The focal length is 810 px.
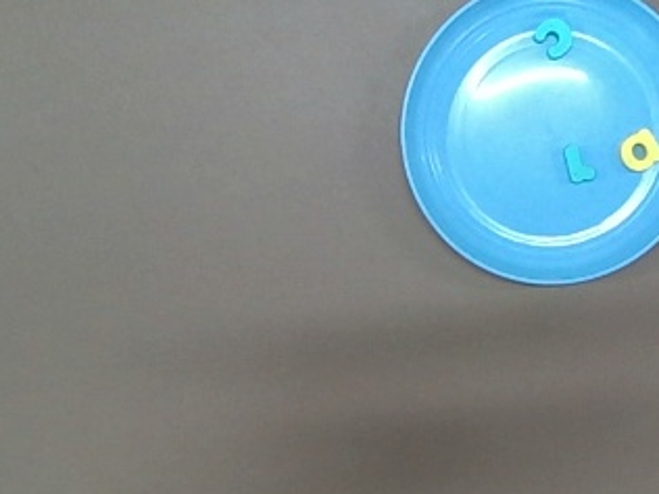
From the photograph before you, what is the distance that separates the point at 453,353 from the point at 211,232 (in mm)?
187

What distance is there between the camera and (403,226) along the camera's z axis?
0.56m

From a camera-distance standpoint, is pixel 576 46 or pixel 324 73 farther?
pixel 324 73

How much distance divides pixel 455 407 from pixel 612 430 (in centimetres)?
11.3

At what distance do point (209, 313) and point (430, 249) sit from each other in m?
0.16

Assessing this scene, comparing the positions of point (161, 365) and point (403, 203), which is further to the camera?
point (161, 365)

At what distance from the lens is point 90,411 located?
0.61m

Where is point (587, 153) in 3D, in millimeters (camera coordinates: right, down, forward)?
(172, -63, 524)

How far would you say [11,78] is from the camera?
23.02 inches

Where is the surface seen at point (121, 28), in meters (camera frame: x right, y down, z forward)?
(-0.135, -0.145, 0.569)

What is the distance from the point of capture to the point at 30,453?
0.62 metres

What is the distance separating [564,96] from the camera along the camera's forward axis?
52.2cm

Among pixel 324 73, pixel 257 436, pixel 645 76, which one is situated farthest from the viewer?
pixel 257 436

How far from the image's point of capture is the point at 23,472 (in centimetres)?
62.2

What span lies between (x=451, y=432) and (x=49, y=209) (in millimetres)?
319

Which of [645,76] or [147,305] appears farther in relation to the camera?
[147,305]

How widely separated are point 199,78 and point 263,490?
0.964ft

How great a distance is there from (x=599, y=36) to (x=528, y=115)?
68 mm

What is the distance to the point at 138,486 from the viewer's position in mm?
610

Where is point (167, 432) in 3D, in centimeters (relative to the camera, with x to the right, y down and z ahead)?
(-11.4, 13.4, 60.1)

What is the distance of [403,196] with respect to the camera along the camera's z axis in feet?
1.81

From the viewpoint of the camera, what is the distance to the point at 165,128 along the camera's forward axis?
57.3cm

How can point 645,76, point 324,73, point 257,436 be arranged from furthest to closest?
point 257,436
point 324,73
point 645,76
